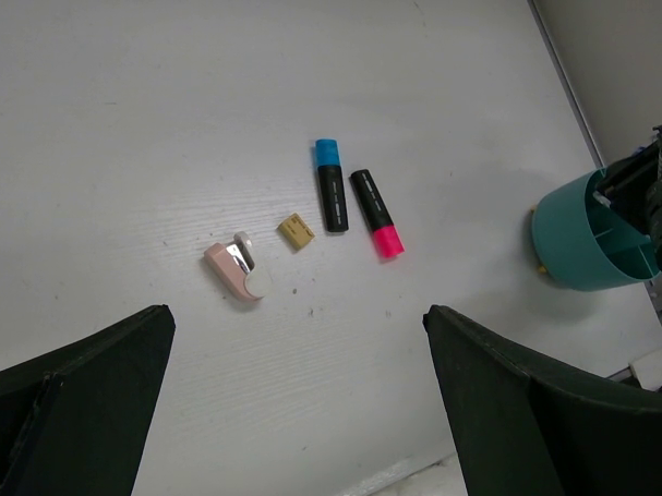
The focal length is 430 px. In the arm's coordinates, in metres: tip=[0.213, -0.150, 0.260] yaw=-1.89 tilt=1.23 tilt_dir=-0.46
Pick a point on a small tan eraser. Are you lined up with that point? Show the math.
Small tan eraser: pixel (292, 228)
Spot straight below the gripper: (203, 370)
Offset right in the picture ≈ 0.077 m
Offset up in the picture ≈ 0.141 m
Picture right, in the arm's axes = (cos(yaw), sin(yaw)) = (cos(-1.89), sin(-1.89)) = (-0.314, -0.949)
Picture up, in the arm's axes = (-sin(yaw), cos(yaw)) = (0.949, -0.314)
Move = offset right × picture right + offset up × picture up = 0.077 × (-0.314, -0.949) + 0.141 × (0.949, -0.314) = (0.110, -0.117) m
New position = tip + move = (0.213, -0.150) + (0.110, -0.117) = (0.323, -0.267) m
Distance to move = √(0.110² + (-0.117)²) = 0.161 m
Lined up (within 0.02 m)? 0.161 ≥ 0.02, so no
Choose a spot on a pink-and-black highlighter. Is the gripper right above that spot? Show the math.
Pink-and-black highlighter: pixel (389, 245)
Spot straight below the gripper: (203, 370)
Offset right in the picture ≈ 0.189 m
Offset up in the picture ≈ 0.137 m
Picture right, in the arm's axes = (cos(yaw), sin(yaw)) = (cos(-1.89), sin(-1.89)) = (-0.314, -0.949)
Picture up, in the arm's axes = (-sin(yaw), cos(yaw)) = (0.949, -0.314)
Move = offset right × picture right + offset up × picture up = 0.189 × (-0.314, -0.949) + 0.137 × (0.949, -0.314) = (0.071, -0.222) m
New position = tip + move = (0.213, -0.150) + (0.071, -0.222) = (0.284, -0.372) m
Distance to move = √(0.071² + (-0.222)²) = 0.233 m
Lined up (within 0.02 m)? 0.233 ≥ 0.02, so no
